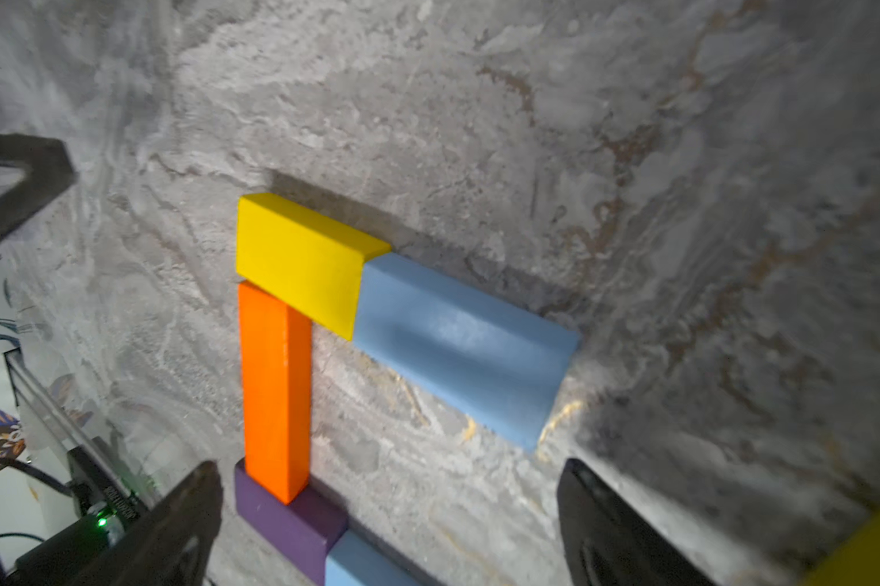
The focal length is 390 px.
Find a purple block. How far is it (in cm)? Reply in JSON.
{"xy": [305, 525], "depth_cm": 16.5}
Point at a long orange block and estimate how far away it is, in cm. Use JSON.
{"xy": [274, 330], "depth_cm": 14.8}
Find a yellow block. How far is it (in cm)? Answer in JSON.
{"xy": [301, 253], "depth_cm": 13.0}
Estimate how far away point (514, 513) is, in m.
0.12
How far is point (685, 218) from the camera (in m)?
0.08
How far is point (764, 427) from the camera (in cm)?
8.2
